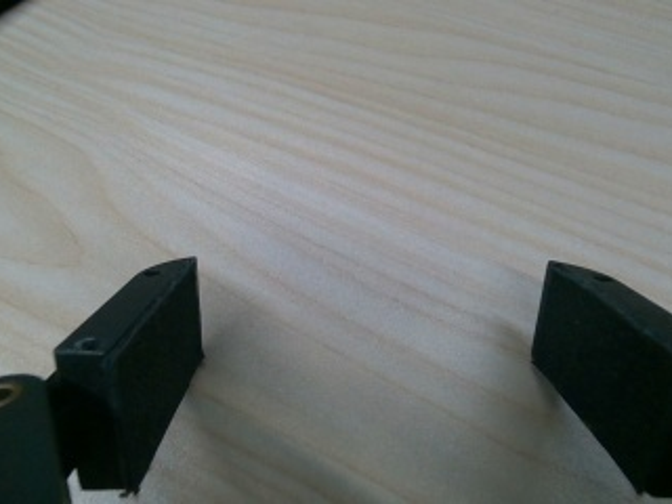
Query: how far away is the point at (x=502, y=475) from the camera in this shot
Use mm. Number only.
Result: 94
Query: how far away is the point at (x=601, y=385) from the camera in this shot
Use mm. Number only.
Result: 75
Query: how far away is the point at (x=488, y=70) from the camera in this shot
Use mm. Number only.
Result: 153
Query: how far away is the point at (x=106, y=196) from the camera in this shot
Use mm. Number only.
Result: 124
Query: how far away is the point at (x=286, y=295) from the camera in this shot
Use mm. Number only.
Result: 112
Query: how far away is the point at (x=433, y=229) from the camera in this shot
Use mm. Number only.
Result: 122
